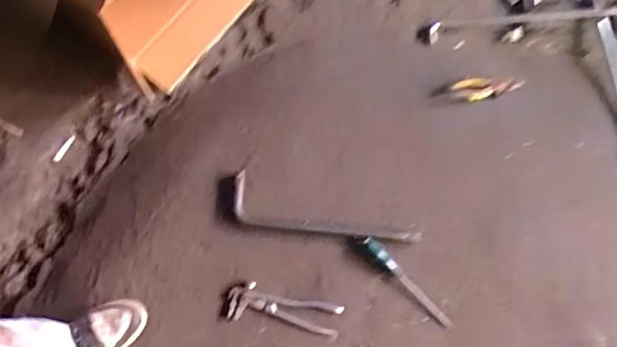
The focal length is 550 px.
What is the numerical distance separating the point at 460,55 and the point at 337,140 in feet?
1.25

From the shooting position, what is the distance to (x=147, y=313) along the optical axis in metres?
1.14

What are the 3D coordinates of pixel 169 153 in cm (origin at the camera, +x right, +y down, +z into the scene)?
(-33.3, -4.9, 131.4)

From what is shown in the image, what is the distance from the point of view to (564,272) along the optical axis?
1230 mm

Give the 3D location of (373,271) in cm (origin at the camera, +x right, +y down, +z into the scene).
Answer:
(14.3, 21.6, 120.6)

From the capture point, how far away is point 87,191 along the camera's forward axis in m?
1.30

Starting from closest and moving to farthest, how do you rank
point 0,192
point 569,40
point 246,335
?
point 246,335
point 0,192
point 569,40

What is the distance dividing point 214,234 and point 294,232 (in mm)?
179

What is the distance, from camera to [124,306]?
113.1cm

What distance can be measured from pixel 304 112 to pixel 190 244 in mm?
436

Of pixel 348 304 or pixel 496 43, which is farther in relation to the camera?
pixel 496 43

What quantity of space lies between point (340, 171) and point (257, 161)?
206 mm

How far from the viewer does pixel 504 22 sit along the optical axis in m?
1.42

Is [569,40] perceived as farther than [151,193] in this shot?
Yes

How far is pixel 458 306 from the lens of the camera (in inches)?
47.32

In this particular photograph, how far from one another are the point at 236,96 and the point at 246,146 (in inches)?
6.80

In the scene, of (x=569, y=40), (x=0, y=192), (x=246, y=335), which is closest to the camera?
(x=246, y=335)

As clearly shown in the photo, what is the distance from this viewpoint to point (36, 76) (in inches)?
53.13

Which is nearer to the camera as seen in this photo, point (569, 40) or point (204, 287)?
point (204, 287)

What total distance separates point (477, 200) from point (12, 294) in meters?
1.10

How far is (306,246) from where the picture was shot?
1.22 meters

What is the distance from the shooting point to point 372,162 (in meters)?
1.35

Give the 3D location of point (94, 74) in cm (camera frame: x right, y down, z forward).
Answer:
(-51.9, -24.0, 132.9)
